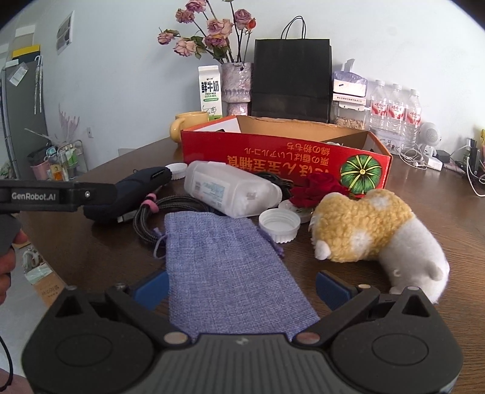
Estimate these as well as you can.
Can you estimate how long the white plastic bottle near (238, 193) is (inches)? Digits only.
4.1
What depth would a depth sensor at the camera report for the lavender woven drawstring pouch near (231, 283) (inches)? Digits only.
6.4
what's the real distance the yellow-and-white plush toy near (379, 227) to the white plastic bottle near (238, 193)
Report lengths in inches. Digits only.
5.4
